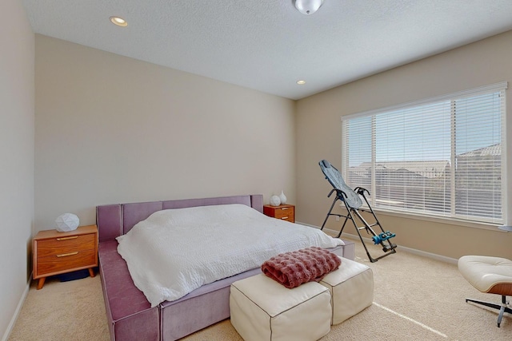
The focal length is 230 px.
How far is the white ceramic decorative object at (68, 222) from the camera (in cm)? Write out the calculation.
Edges: (55, 222), (79, 222)
True span ≈ 26.0 cm
Apparent span = 79 − 55 = 24 px
Distance from the camera = focal length × true span ÷ apparent span = 230 × 26.0 ÷ 24 = 249.2 cm
